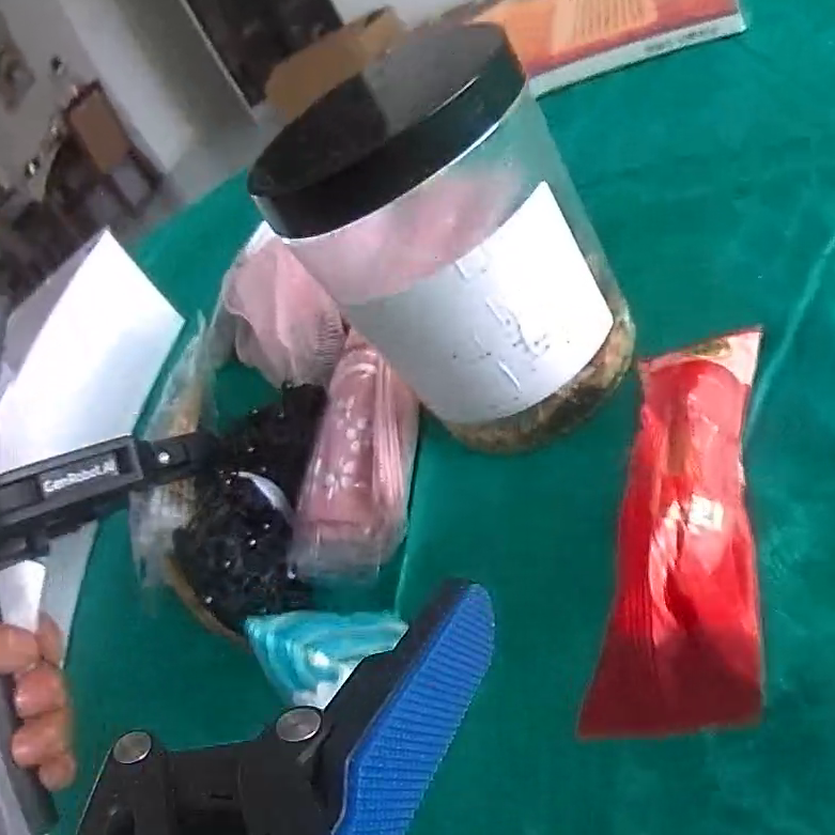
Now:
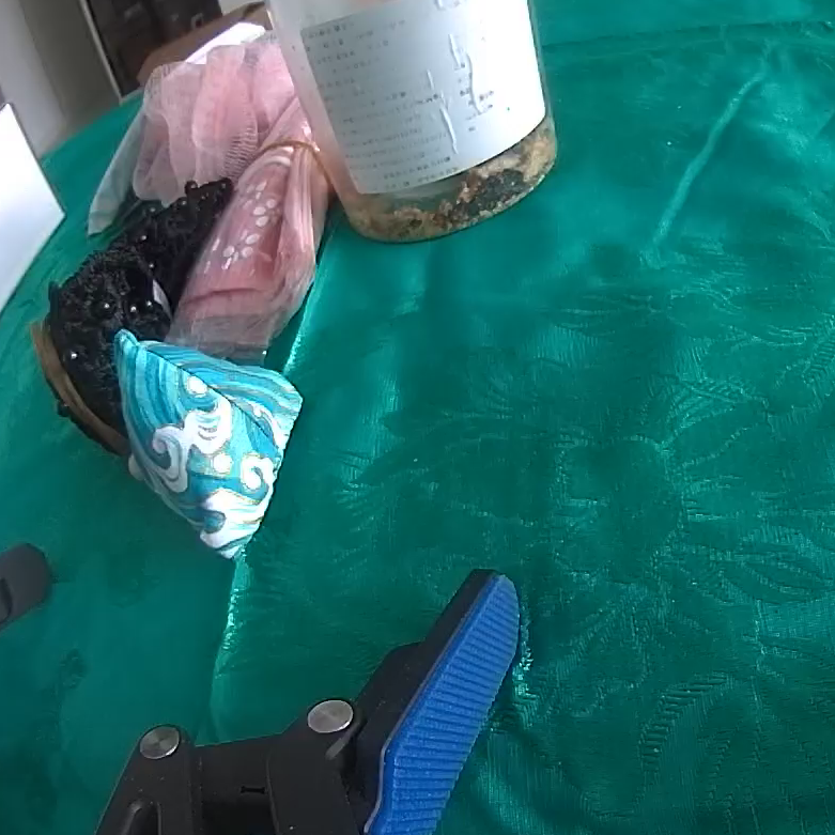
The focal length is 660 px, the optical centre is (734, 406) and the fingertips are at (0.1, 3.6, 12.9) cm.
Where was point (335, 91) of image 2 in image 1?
[389, 349]
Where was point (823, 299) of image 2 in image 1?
out of view
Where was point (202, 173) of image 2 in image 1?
[297, 366]
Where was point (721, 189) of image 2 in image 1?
[792, 412]
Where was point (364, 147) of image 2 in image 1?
[432, 390]
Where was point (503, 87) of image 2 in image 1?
[556, 325]
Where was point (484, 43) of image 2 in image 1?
[528, 288]
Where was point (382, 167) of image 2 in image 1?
[454, 408]
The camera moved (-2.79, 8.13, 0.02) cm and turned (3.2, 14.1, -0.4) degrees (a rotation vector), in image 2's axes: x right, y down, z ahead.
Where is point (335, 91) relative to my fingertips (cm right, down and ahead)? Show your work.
In image 1: (389, 349)
Lens distortion: too large to triangulate
Depth ≈ 14.8 cm
Right of the camera ≈ -11.4 cm
Down from the camera ≈ -9.1 cm
From the fingertips = (right, down, depth) − fingertips = (-11.4, -9.1, 14.8) − (0.1, 3.6, 12.9) = (-11.5, -12.7, 1.9) cm
If I closed now, would that point be between the fingertips? no
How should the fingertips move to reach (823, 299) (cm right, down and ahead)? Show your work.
In image 1: out of view, so can't triangulate
Depth ≈ 16.8 cm
Right of the camera = (x − centre x) × depth ÷ focal length = (823 − 734) × 16.8 ÷ 660 = 2.3 cm
Down from the camera = (y − centre y) × depth ÷ focal length = (299 − 406) × 16.8 ÷ 660 = -2.7 cm
From the fingertips = (right, down, depth) − fingertips = (2.3, -2.7, 16.8) − (0.1, 3.6, 12.9) = (2.2, -6.3, 3.9) cm
If I closed now, would that point be between the fingertips? no
